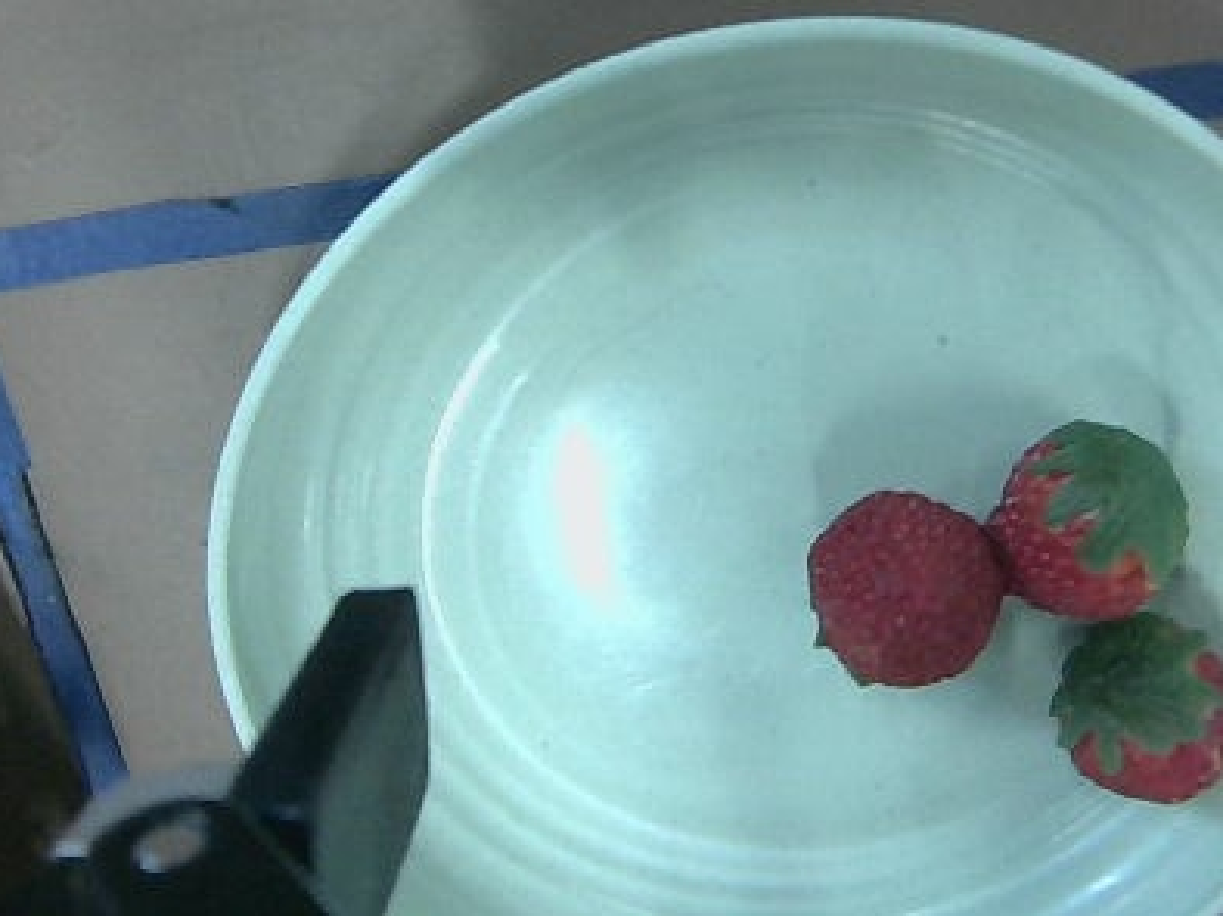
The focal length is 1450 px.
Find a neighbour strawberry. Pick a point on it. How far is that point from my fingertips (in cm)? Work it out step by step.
Where the fingertips would meet: pixel (856, 620), depth ≈ 15.9 cm
Neighbour strawberry: pixel (1087, 523), depth ≈ 22.9 cm
Forward = object depth - fingertip depth = 22.9 - 15.9 = 7.0 cm
Right of the fingertips ≈ 4.1 cm
Down from the fingertips ≈ 0.2 cm
Straight-line distance = √(forward² + right² + down²) = √(7.0² + 4.1² + 0.2²) = 8.1 cm
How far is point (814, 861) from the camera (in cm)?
27.6
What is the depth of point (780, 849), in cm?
27.5
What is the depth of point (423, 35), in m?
0.23
